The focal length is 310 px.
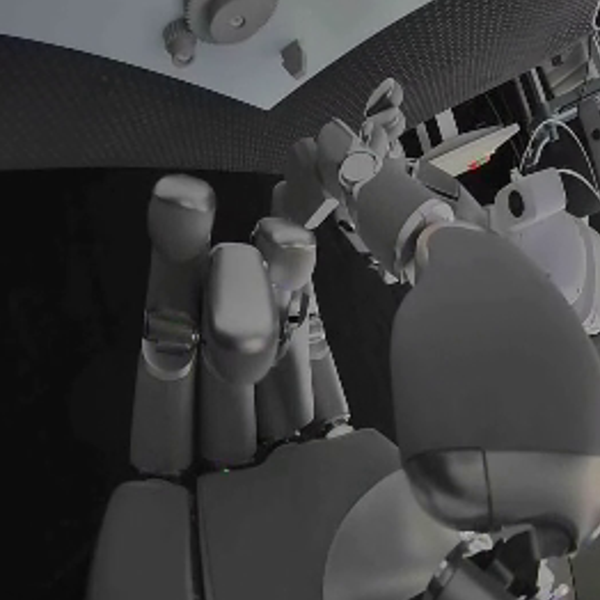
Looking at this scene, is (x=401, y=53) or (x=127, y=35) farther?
(x=401, y=53)

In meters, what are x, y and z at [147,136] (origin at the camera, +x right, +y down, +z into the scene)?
(-0.157, -0.125, 0.275)

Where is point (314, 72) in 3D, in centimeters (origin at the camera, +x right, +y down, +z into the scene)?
(1.0, -19.0, 28.6)

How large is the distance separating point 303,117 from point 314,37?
0.16 m

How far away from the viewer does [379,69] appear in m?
0.33

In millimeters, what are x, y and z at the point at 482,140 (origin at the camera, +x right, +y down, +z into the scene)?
(777, -546, 1097)

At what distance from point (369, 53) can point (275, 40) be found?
13.0 cm

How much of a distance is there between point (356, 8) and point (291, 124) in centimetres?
20.1

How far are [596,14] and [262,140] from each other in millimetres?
570

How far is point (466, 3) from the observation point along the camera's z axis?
232 mm

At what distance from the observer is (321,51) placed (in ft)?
0.84

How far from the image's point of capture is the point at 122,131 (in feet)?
0.81

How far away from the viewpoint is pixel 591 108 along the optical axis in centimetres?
72.9

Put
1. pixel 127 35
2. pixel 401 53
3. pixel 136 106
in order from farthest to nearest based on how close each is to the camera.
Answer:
pixel 401 53 → pixel 136 106 → pixel 127 35

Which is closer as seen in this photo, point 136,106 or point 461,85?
point 136,106

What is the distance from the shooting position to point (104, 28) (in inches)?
5.44

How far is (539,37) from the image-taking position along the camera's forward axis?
321mm

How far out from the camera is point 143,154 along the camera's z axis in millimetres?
302

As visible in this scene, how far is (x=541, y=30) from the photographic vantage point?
0.30m

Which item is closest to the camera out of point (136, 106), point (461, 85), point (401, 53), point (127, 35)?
point (127, 35)

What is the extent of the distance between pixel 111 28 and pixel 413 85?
420mm

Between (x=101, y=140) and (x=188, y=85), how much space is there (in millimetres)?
93
